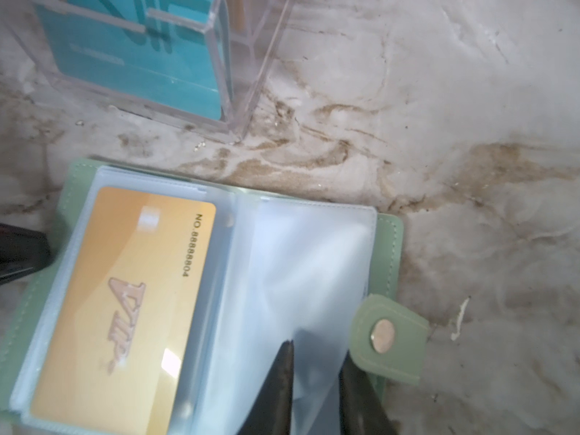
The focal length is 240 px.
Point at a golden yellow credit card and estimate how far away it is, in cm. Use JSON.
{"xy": [115, 354], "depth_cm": 9.5}
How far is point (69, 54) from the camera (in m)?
0.113
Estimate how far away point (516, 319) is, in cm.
10.7
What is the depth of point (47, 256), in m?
0.108
